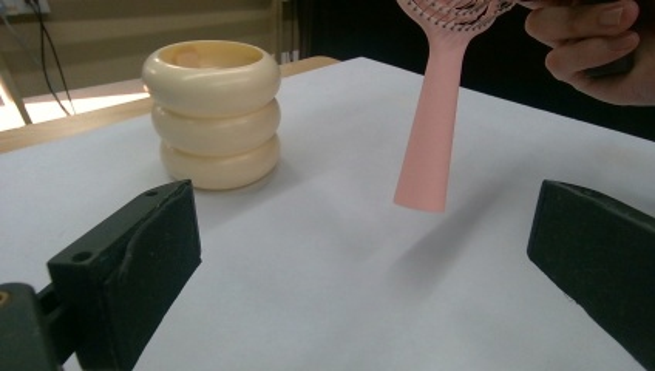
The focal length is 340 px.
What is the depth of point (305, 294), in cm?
20.6
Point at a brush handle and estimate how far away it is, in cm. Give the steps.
Pixel: (422, 189)
Opposite edges: (418, 208), (447, 35)
Apparent span = √((447 − 418)² + (208 − 35)²) = 175 px
Real span ≈ 10.1 cm
Depth = focal length × real span / apparent span = 340 × 10.1 / 175 = 19.6 cm
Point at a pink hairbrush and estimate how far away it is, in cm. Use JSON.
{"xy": [453, 19], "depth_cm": 19.1}
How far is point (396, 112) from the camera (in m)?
0.444
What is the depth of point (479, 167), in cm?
34.7
